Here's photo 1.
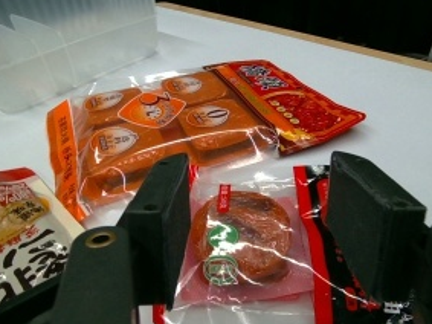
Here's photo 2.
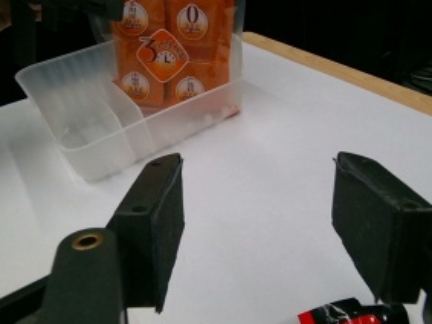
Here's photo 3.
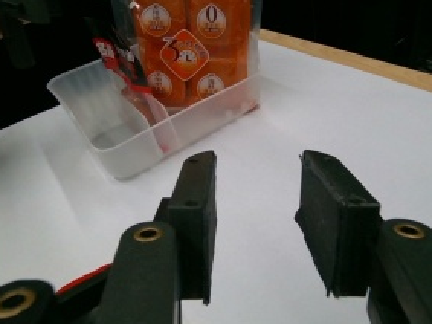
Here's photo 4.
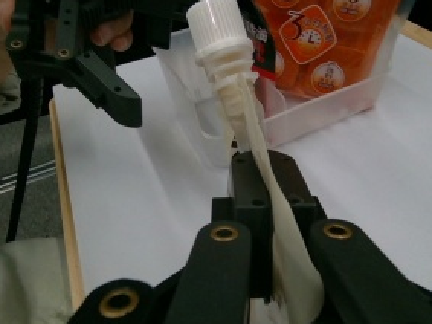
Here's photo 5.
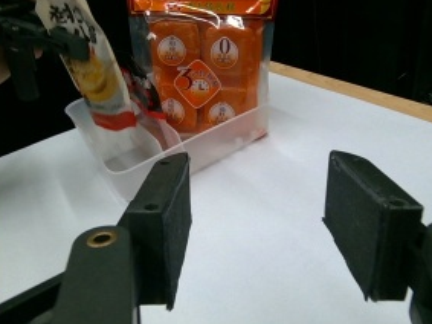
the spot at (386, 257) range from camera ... 7cm
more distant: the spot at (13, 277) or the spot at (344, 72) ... the spot at (344, 72)
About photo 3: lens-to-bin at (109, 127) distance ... 47cm
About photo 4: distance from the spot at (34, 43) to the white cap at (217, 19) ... 13cm
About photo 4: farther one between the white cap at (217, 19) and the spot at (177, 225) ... the spot at (177, 225)
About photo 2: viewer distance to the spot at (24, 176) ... 38cm
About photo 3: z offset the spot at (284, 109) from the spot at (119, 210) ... 8cm
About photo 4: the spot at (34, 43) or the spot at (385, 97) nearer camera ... the spot at (34, 43)
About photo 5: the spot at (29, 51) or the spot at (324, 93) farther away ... the spot at (324, 93)
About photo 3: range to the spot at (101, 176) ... 39cm
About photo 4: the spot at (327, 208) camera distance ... 29cm
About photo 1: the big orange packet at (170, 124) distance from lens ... 28cm
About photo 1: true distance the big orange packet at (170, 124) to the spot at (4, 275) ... 15cm
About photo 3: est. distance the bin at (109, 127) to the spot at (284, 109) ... 24cm
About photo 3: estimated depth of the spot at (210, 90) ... 42cm
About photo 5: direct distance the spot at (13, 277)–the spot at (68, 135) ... 29cm
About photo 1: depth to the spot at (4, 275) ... 19cm
